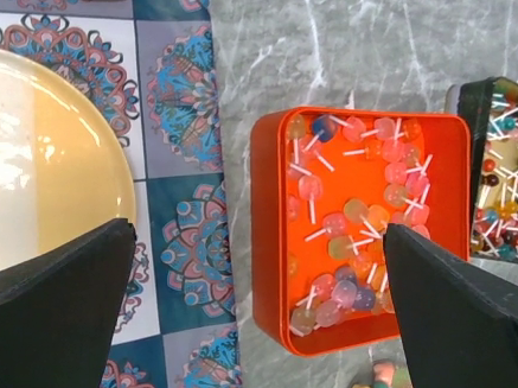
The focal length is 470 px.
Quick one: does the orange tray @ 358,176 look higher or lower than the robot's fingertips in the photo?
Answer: Higher.
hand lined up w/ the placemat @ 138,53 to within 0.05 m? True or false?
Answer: False.
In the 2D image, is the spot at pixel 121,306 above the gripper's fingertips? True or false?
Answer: False.
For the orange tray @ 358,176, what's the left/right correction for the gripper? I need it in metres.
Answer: 0.077 m right.
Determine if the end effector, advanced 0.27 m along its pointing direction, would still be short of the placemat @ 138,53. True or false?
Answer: False.
